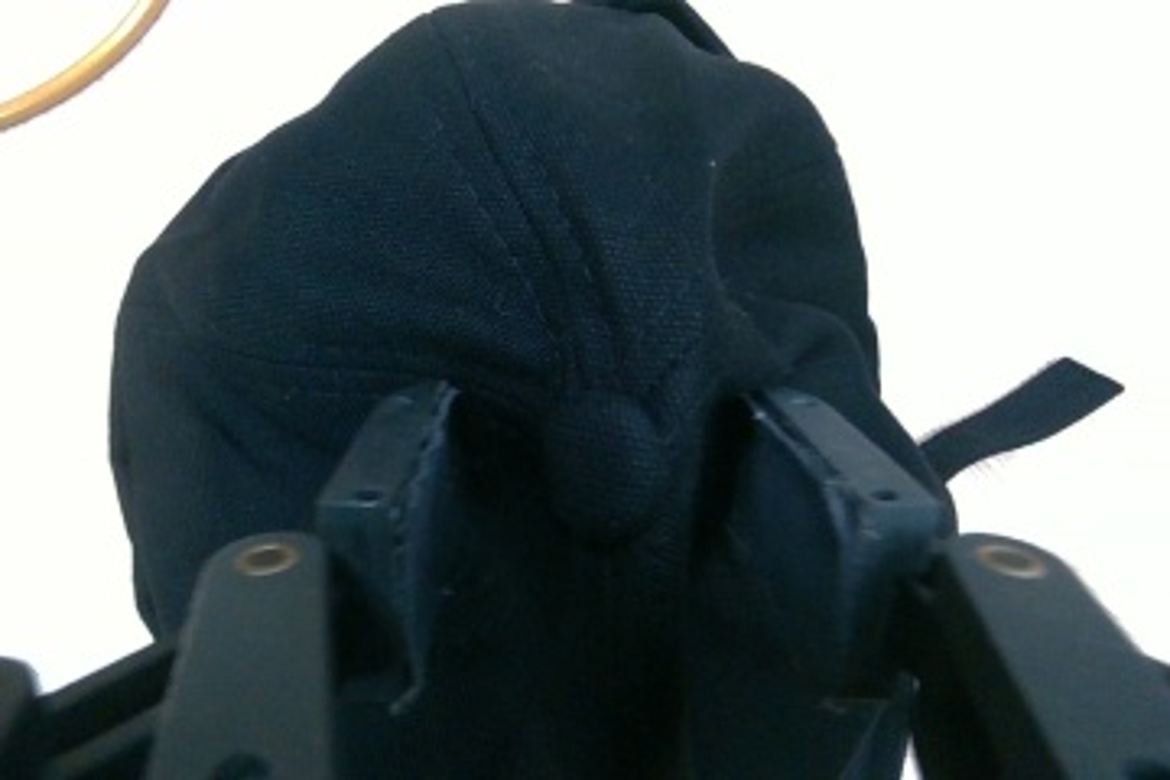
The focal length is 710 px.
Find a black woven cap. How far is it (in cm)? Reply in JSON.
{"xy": [544, 225], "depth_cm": 9.3}
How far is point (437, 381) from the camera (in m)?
0.098
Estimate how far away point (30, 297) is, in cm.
17.9
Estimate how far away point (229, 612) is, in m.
0.061
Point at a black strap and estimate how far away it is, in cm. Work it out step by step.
Position in the image: (1070, 391)
Opposite edges: (1007, 394), (1036, 441)
Size in pixels = √((1036 - 1007)² + (441 - 394)²) = 55 px
Actual size ≈ 1.6 cm
Depth = focal length · actual size / size in pixels = 710 · 1.6 / 55 = 20.7 cm
